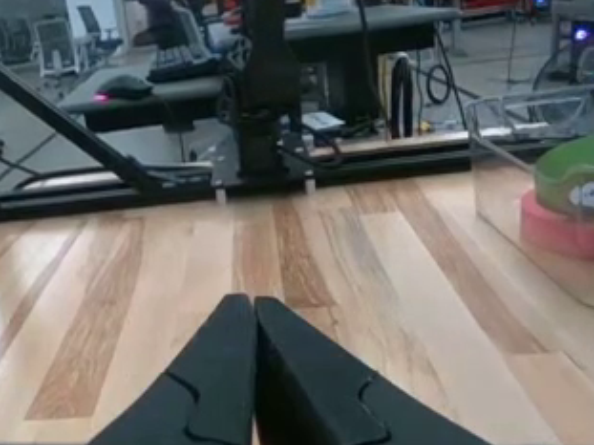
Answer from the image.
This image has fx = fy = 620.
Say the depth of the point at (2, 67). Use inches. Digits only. 27.0
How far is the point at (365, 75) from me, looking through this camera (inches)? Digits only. 53.3
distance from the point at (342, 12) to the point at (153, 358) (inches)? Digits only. 42.2
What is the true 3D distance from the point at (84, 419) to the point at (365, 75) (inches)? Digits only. 43.4
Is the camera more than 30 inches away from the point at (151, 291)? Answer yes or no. No
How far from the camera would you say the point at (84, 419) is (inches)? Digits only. 15.0
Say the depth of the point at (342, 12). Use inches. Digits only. 52.9
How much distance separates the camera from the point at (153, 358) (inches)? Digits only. 17.4
